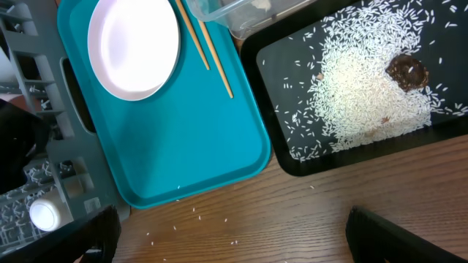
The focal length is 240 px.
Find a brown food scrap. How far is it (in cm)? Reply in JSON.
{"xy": [406, 70], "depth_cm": 26.6}
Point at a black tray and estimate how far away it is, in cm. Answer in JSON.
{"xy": [449, 127], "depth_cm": 25.7}
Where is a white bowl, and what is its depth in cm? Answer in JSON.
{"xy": [134, 35], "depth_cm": 39.2}
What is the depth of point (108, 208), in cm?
8.8
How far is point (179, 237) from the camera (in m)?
0.42
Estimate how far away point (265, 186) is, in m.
0.35
